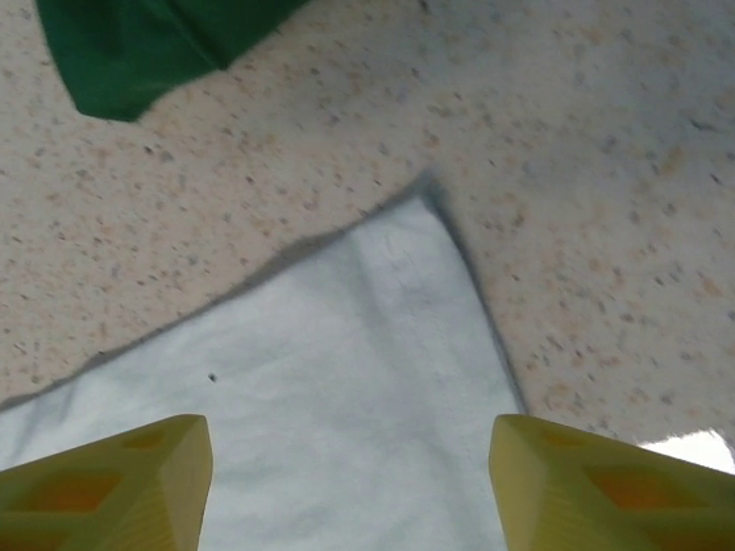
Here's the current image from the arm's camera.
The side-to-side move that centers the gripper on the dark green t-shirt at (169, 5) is 4.6cm left.
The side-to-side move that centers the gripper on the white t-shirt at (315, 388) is 1.0cm left.
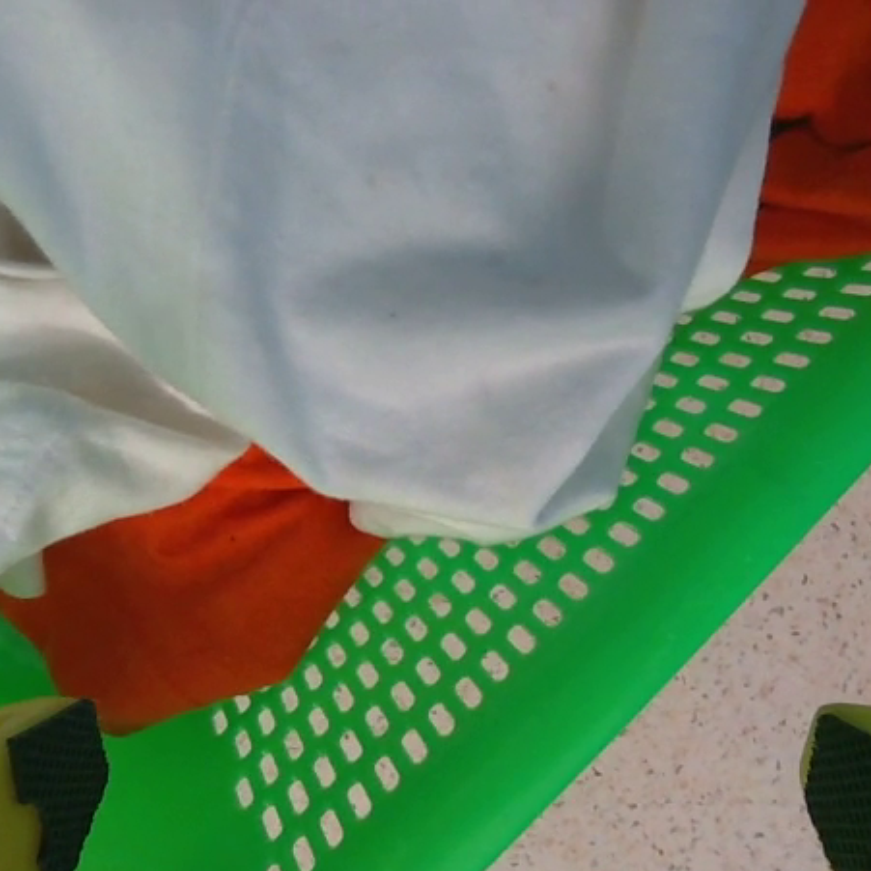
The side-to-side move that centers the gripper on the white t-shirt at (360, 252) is 1.4cm left.
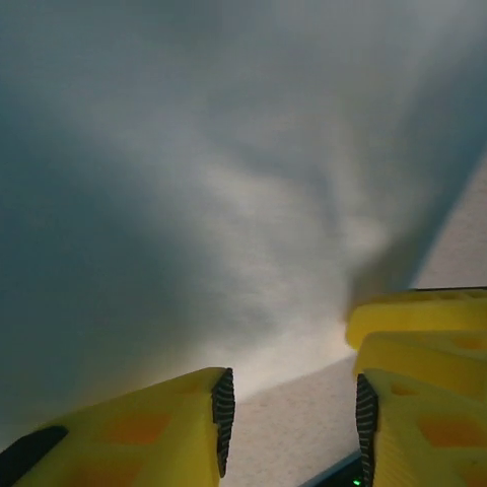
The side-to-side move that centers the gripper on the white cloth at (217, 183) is 2.5cm left.
